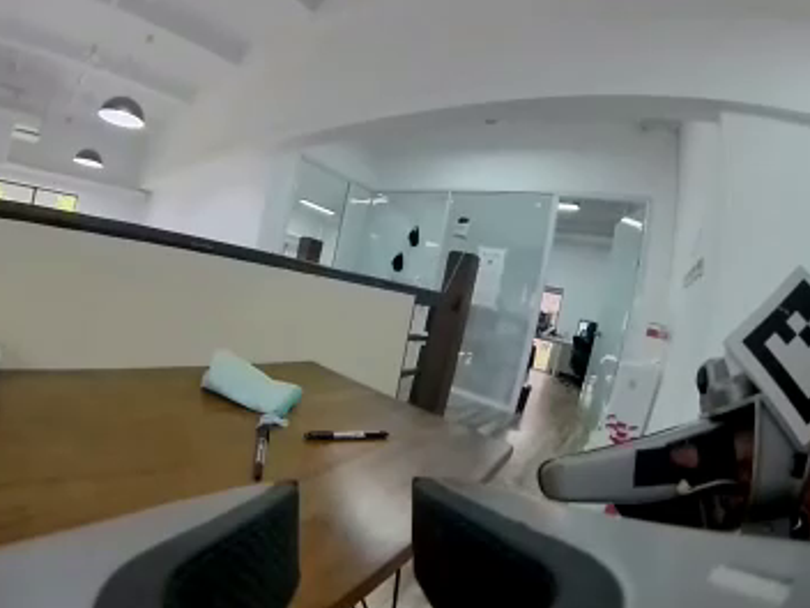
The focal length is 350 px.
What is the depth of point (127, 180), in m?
4.411
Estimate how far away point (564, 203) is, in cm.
342.7
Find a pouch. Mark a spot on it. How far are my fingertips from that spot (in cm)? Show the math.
Where the fingertips would meet: at (393, 474), depth ≈ 11.0 cm
Pouch: at (249, 385), depth ≈ 59.5 cm
Forward = object depth - fingertip depth = 59.5 - 11.0 = 48.5 cm
Right of the fingertips ≈ -22.1 cm
Down from the fingertips ≈ 7.3 cm
Total distance = sqrt(forward^2 + right^2 + down^2) = sqrt(48.5^2 + (-22.1)^2 + 7.3^2) = 53.8 cm
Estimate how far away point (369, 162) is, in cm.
450.6
